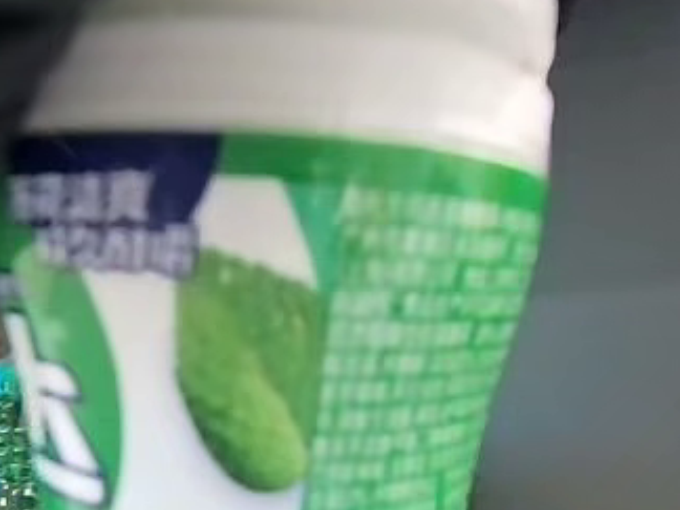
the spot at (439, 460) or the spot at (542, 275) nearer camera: the spot at (439, 460)
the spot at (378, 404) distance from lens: 6 centimeters
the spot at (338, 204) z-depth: 6 centimeters
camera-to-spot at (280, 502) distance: 6 centimeters
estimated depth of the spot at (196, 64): 6 centimeters
